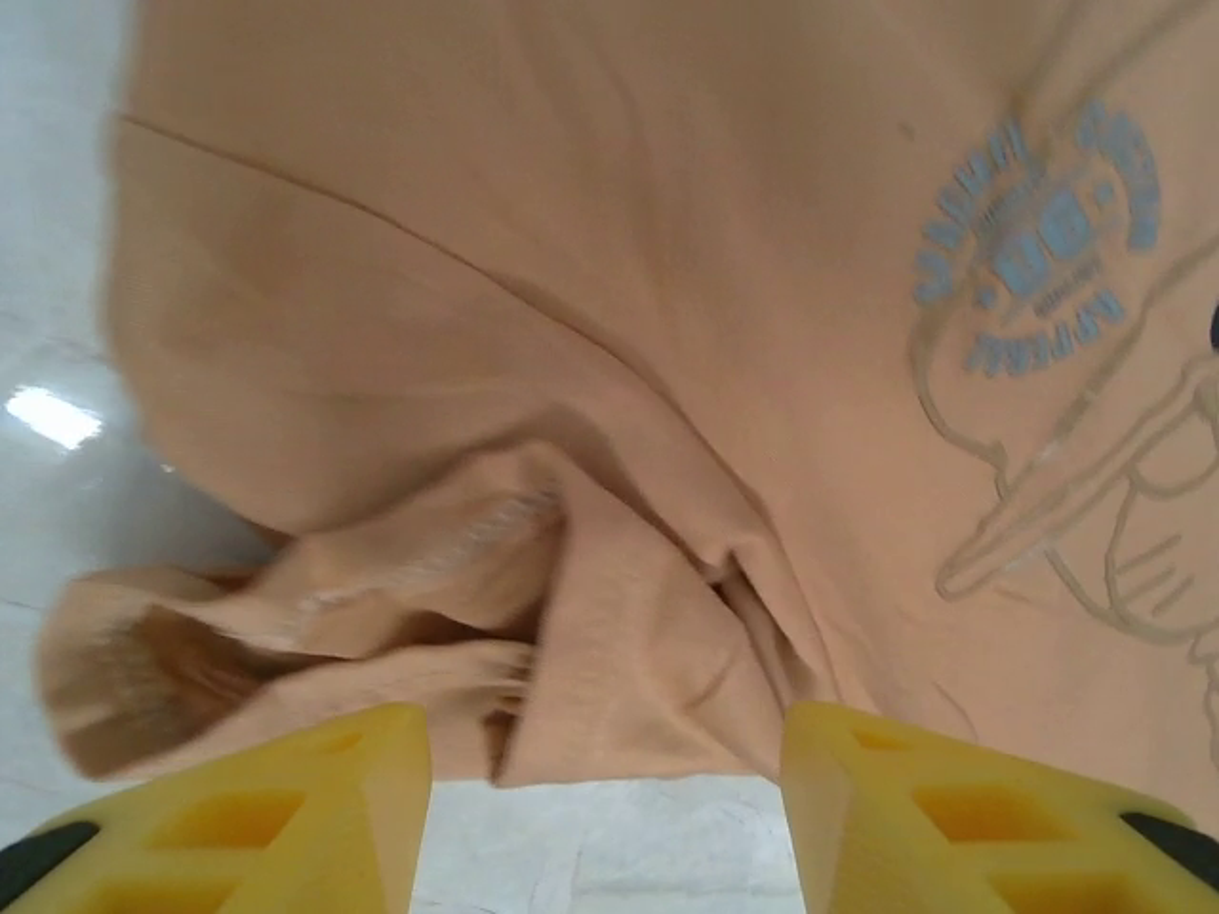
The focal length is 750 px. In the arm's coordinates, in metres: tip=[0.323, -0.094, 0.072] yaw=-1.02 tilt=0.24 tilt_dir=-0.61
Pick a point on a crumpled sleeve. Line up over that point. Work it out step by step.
Crumpled sleeve: at (381, 610)
Where the gripper would land: (561, 613)
Gap right in the picture ~ -0.027 m
Gap up in the picture ~ 0.001 m
Picture right, in the arm's axes = (cos(yaw), sin(yaw)) = (cos(-1.02), sin(-1.02)) = (0.523, -0.852)
Picture up, in the arm's axes = (-sin(yaw), cos(yaw)) = (0.852, 0.523)
Move = gap right * picture right + gap up * picture up = -0.027 * (0.523, -0.852) + 0.001 * (0.852, 0.523) = (-0.013, 0.024) m
Target = tip + move = (0.323, -0.094) + (-0.013, 0.024) = (0.310, -0.070) m
Length of the move = sqrt((-0.013)**2 + 0.024**2) = 0.027 m
Lined up before moving (within 0.02 m)? 0.027 >= 0.02, so no
